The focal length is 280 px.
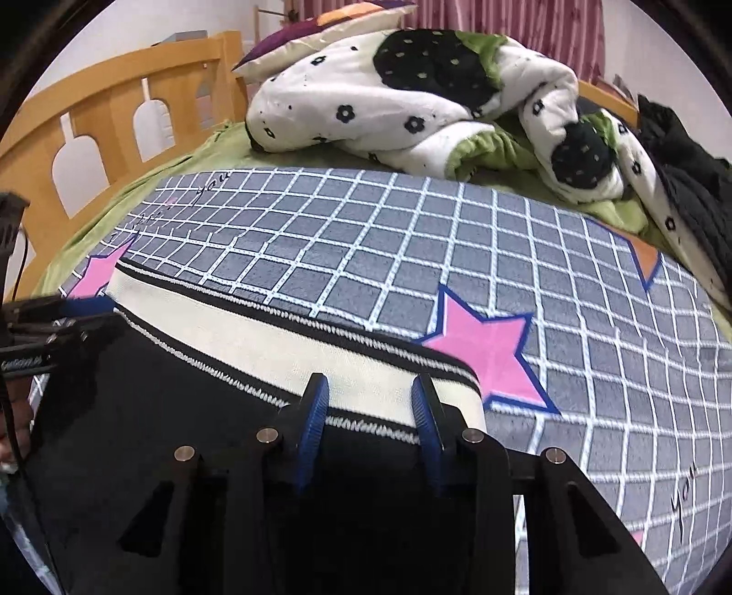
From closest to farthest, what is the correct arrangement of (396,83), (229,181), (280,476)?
(280,476)
(396,83)
(229,181)

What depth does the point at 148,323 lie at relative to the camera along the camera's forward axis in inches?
5.12

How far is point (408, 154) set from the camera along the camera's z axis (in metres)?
0.338

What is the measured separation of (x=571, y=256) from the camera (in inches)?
9.54

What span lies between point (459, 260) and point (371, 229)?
91 millimetres

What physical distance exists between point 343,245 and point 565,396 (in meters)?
0.225

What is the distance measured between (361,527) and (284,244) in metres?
0.247

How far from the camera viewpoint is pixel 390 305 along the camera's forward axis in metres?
0.211

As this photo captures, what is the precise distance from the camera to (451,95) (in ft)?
0.937

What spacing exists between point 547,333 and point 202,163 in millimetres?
703

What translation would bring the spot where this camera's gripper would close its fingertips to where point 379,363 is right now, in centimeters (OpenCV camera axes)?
(0.2, -1.7, -2.6)

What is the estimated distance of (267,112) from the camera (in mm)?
349

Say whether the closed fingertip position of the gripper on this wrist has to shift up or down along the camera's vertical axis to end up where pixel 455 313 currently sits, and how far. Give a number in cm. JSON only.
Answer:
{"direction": "up", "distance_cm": 3.5}

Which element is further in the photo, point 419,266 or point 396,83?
point 396,83

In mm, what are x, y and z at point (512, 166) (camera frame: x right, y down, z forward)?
(216, -222, 353)

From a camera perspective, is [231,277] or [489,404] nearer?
[489,404]

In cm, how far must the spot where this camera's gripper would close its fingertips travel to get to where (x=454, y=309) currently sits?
10.5

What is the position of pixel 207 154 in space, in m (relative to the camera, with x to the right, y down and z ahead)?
(-0.427, -0.408, 0.561)

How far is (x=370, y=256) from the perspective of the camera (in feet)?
0.810

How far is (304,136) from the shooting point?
1.204 ft

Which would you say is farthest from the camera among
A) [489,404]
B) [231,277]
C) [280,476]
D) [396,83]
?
[396,83]

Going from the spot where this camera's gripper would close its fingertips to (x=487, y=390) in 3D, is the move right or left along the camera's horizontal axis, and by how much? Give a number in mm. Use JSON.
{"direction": "right", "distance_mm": 71}

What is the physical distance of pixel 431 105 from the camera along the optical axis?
289mm

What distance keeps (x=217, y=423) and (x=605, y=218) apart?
54.5 centimetres

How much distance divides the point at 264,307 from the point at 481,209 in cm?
26.5

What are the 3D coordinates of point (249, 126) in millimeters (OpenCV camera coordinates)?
(-225, -343, 404)

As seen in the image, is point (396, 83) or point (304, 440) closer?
point (304, 440)
